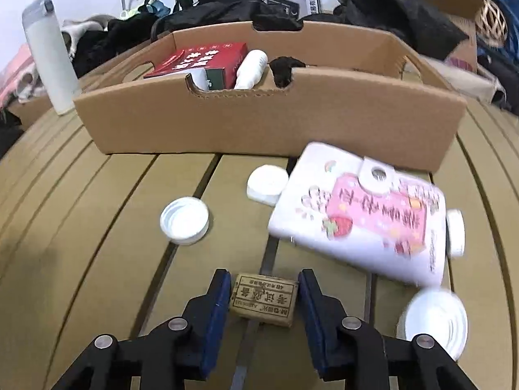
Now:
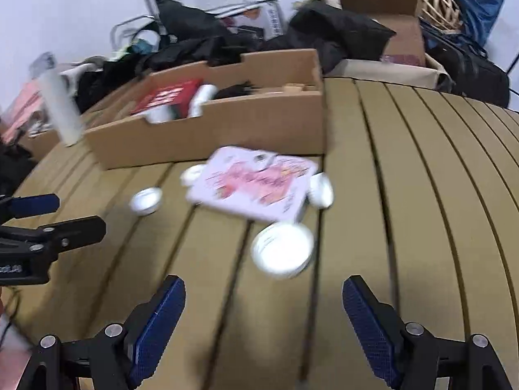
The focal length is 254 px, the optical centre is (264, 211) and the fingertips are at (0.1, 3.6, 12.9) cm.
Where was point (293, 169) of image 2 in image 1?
[423, 200]
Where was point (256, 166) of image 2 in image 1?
[375, 186]
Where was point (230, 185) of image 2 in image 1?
[345, 216]
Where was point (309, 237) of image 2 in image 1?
[464, 313]
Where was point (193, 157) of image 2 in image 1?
[249, 150]
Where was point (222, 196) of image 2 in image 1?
[335, 234]
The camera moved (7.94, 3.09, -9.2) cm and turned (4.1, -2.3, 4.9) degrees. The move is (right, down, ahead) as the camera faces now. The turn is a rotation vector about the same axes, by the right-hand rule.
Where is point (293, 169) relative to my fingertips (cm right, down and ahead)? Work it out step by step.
In image 1: (423, 200)
Lens distortion: too large to triangulate
Depth ≈ 22.6 cm
Right of the camera = (x - centre x) * depth / focal length = (293 - 264) * 22.6 / 254 = 2.6 cm
Down from the camera = (y - centre y) * depth / focal length = (169 - 211) * 22.6 / 254 = -3.7 cm
From the fingertips = (right, down, depth) - fingertips = (2.6, -3.7, 22.6) - (0.1, 3.6, 12.9) = (2.5, -7.3, 9.7) cm
Is that point where the fingertips would close? no
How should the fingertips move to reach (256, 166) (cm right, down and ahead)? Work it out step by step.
In image 1: (375, 186)
Lens distortion: small
With the camera's turn undone = (375, 186) rotated by (-4.1, 2.3, -4.9) degrees = (385, 194)
Disparity in x = 385 - 256 = 129 px
Pixels from centre = 385 - 264 = 121 px
Depth = (focal length * move right - pixels from centre * move ahead) / disparity = (254 * 7.94 - 121 * (-9.2)) / 129 = (2016.76 - (-1113.2)) / 129 = 3129.96 / 129 = 24.3 cm
Right of the camera = (x - centre x) * depth / focal length = (256 - 264) * 24.3 / 254 = -0.8 cm
Down from the camera = (y - centre y) * depth / focal length = (166 - 211) * 24.3 / 254 = -4.3 cm
From the fingertips = (right, down, depth) - fingertips = (-0.8, -4.3, 24.3) - (0.1, 3.6, 12.9) = (-0.9, -7.9, 11.4) cm
Is that point where the fingertips would close? no
